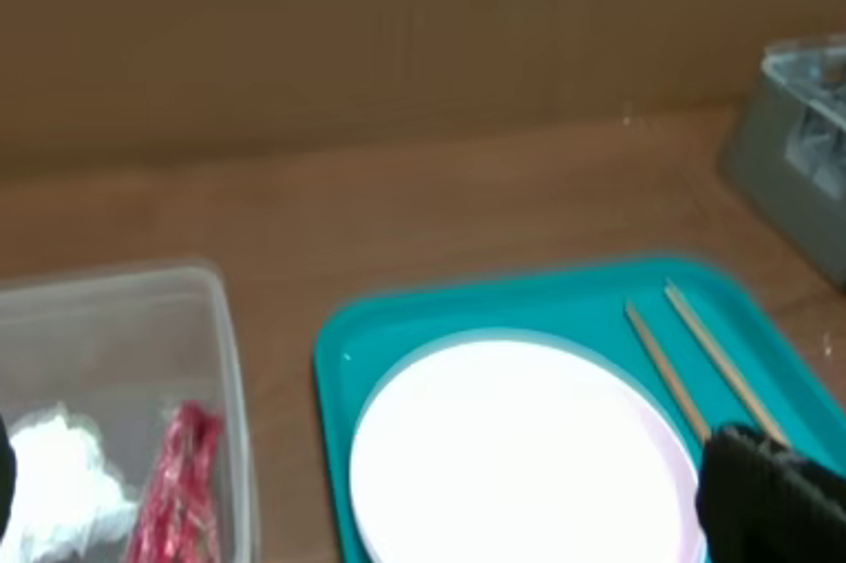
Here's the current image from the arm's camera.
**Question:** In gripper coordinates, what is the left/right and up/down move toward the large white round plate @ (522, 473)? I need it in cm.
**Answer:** You'd move 9.2 centimeters to the right and 24.5 centimeters down.

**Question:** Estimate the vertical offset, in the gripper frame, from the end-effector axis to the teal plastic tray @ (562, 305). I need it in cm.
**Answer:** The up/down offset of the teal plastic tray @ (562, 305) from the tool axis, in gripper coordinates, is 21.9 centimeters down.

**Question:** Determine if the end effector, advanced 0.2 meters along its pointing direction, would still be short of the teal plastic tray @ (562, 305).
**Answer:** yes

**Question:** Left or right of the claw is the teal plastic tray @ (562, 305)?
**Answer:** The teal plastic tray @ (562, 305)? right.

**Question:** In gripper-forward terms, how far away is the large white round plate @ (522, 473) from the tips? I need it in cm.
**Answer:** About 22.5 centimeters.

